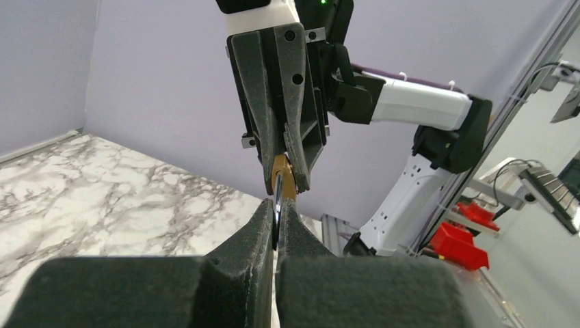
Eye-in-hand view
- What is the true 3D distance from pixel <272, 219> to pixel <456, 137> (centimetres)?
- ~44.0 centimetres
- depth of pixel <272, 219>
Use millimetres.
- ~112 millimetres
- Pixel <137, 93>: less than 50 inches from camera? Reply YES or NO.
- YES
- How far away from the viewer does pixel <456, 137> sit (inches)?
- ~18.1 inches
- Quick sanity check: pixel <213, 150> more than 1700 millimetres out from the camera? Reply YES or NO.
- NO
